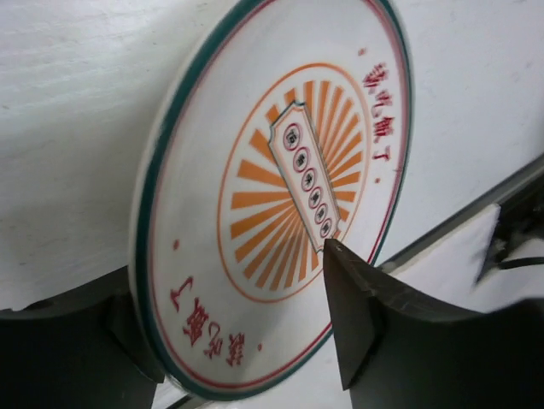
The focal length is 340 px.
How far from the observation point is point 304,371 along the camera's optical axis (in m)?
0.250

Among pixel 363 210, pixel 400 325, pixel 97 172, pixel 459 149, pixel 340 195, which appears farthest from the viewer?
pixel 459 149

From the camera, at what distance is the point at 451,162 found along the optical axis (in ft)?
0.853

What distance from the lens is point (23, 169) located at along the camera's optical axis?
0.349 ft

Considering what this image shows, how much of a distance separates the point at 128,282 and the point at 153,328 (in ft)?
0.067

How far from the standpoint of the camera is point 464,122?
0.819 ft

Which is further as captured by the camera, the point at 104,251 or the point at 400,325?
the point at 104,251

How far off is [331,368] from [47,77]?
269 mm

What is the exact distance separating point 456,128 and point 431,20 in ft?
0.286

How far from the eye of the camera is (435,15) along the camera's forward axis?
190mm

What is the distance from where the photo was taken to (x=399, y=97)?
188 millimetres

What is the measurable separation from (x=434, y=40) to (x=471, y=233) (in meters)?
0.195

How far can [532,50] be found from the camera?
0.874ft

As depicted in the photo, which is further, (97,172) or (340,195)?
(340,195)

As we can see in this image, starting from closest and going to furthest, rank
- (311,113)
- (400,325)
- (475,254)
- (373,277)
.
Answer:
(400,325) → (373,277) → (311,113) → (475,254)

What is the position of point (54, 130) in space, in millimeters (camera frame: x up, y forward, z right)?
(24, 107, -71)

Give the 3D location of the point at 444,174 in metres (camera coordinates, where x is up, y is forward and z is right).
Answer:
(0.024, 0.261, 0.134)

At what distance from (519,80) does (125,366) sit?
336 mm

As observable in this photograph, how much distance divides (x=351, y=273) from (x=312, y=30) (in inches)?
3.79

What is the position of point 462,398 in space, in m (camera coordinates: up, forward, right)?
(-0.029, 0.050, 0.028)

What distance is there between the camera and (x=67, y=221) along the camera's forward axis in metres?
0.120

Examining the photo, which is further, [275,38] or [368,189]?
[368,189]

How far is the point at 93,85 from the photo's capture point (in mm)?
109
